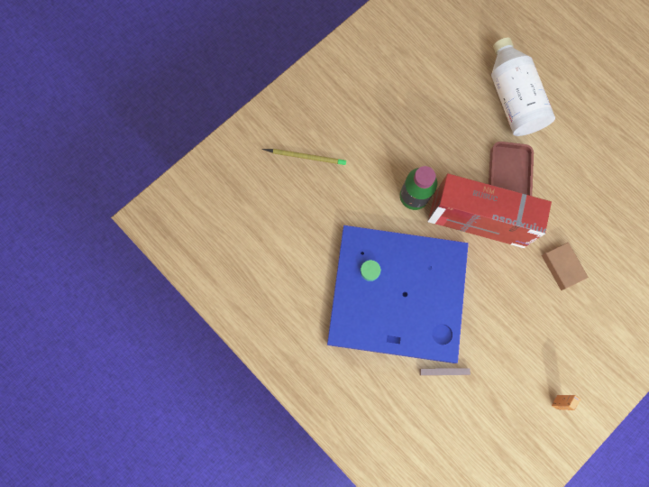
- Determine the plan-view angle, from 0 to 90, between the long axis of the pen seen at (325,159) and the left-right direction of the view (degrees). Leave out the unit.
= 9
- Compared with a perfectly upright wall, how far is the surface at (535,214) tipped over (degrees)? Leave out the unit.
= 90
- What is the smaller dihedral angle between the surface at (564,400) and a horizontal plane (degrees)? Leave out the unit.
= 90
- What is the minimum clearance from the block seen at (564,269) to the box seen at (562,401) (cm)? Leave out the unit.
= 16.0
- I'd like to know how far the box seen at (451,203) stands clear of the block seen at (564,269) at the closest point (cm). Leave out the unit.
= 2.9
